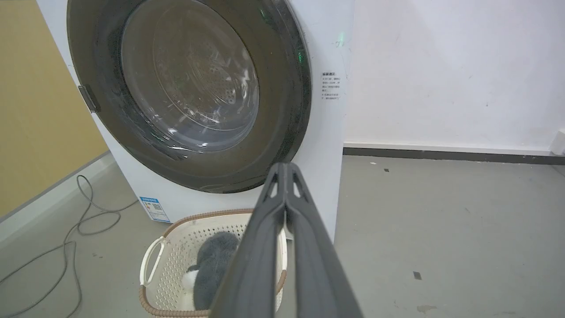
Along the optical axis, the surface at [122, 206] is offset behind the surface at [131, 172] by 25.3 cm.
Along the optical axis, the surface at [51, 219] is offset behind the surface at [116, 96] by 36.9 cm.
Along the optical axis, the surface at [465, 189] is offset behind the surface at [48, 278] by 16.7 cm.
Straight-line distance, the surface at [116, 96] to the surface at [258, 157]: 33.8 cm.
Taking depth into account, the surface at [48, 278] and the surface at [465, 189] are 141.2 cm apart.
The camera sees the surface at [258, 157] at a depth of 44.6 cm.
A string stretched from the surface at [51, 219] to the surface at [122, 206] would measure 29.4 cm.
